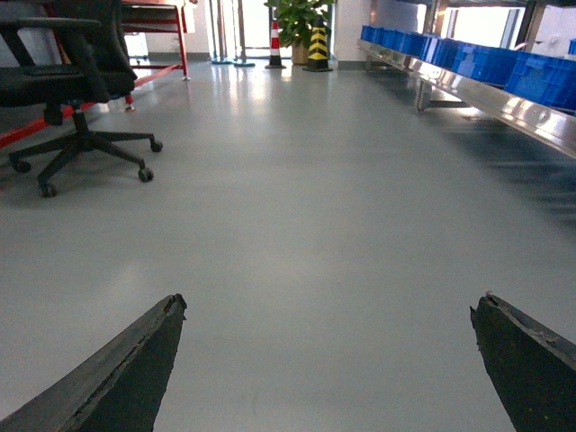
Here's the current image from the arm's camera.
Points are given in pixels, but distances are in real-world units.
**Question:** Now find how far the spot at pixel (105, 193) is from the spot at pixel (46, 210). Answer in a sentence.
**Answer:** The Euclidean distance from the spot at pixel (46, 210) to the spot at pixel (105, 193) measures 21.4 cm.

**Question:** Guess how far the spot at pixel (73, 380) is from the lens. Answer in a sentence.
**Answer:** In camera coordinates, the spot at pixel (73, 380) has a depth of 7.0 cm.

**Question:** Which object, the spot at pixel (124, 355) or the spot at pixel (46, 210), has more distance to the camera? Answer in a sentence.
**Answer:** Of the spot at pixel (124, 355) and the spot at pixel (46, 210), the more remote from the camera is the spot at pixel (46, 210).

